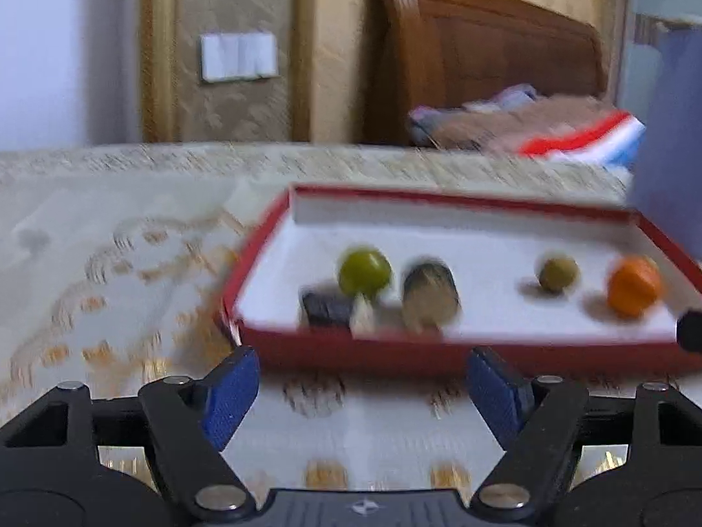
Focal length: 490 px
> Scanning the photo from its right edge to its left, does the centre come before or after the brown fruit at pixel [557, 273]?
A) after B) before
A
> In a swap of the green fruit at pixel [364, 269] and the brown fruit at pixel [557, 273], is the green fruit at pixel [364, 269]'s trip across the image toward the left or right?
A) right B) left
A
